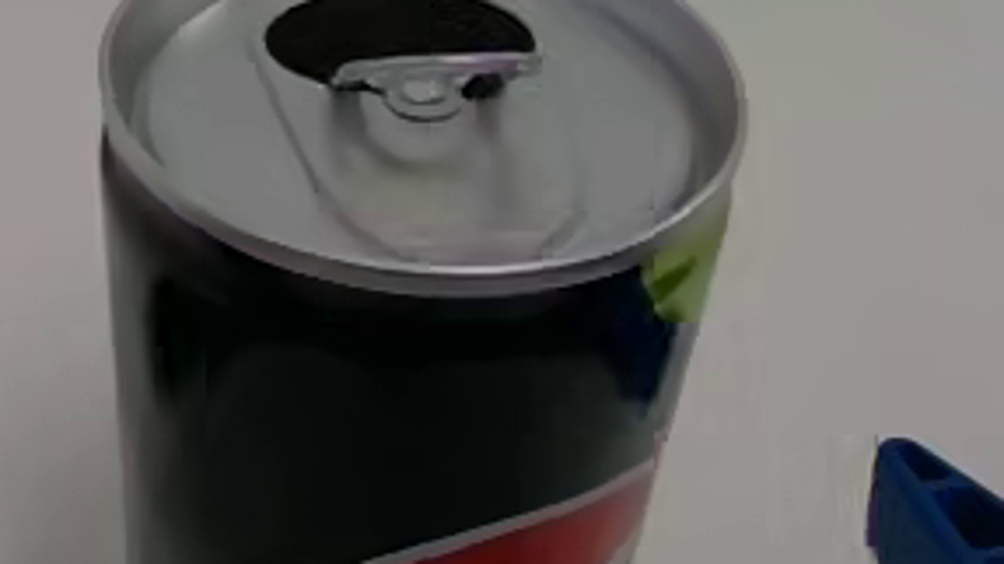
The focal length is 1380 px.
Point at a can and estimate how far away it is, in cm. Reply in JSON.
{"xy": [414, 450], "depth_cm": 10.0}
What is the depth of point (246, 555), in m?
0.111
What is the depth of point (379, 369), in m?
0.095
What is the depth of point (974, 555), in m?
0.126
